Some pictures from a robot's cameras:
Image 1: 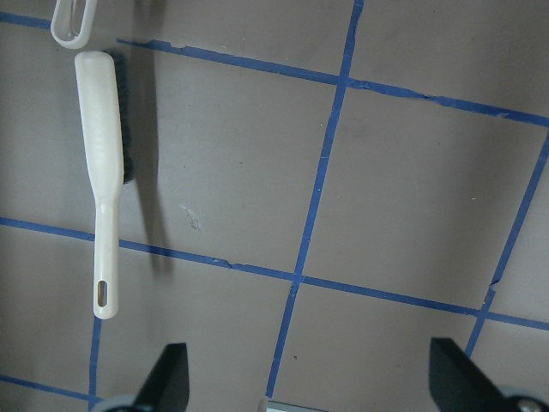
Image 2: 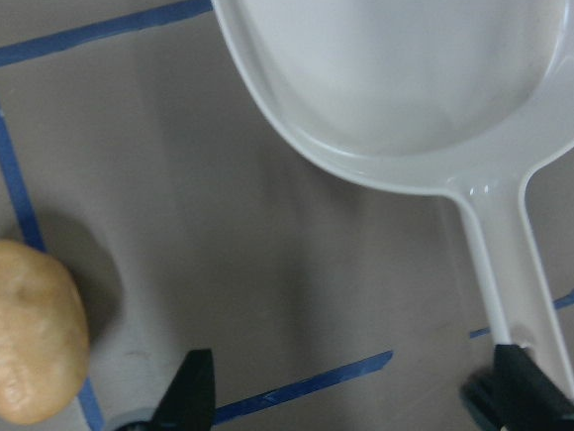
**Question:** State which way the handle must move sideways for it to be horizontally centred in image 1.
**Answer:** right

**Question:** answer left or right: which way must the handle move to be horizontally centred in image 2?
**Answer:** left

